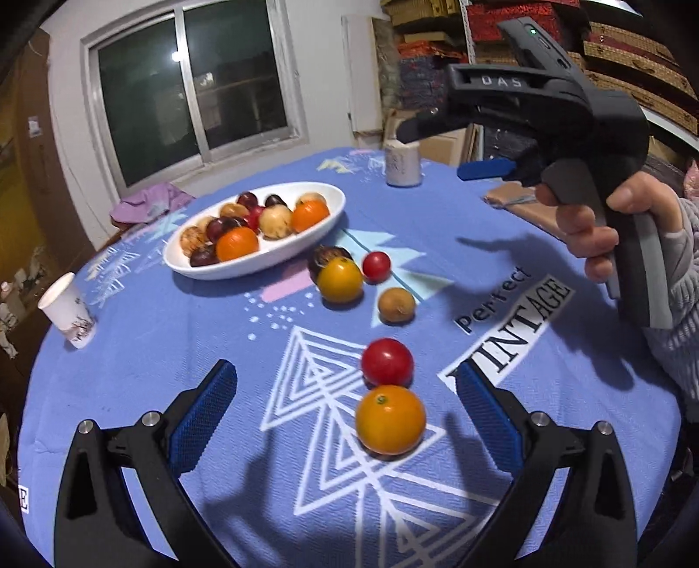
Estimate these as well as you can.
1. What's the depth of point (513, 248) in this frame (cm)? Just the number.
26
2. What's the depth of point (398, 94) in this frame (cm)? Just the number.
141
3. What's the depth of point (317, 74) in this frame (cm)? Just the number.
117
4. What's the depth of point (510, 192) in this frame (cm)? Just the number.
34
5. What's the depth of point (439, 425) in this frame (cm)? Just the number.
14
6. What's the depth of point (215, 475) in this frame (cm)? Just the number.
12
